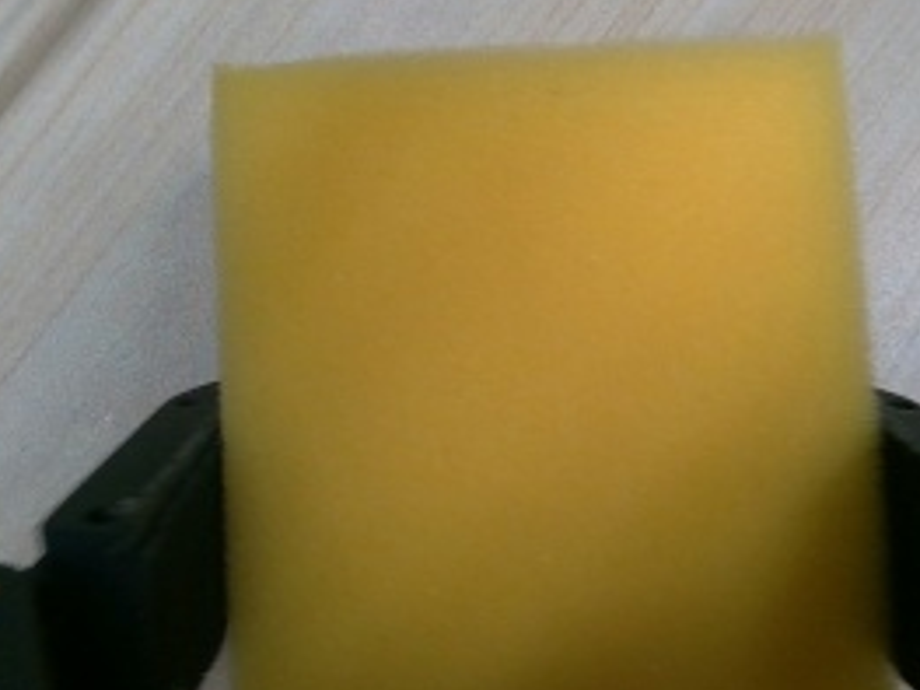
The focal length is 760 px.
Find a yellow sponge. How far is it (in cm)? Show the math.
Pixel: (550, 467)
Opposite edges: (224, 438), (874, 414)
Span in the image = √((874 − 224)² + (438 − 414)²) = 650 px
Physical span ≈ 6.5 cm
Distance from the camera = focal length × physical span / span in the image = 760 × 6.5 / 650 = 7.6 cm
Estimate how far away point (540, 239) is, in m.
0.071
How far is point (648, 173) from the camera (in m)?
0.072
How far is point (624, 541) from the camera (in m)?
0.071
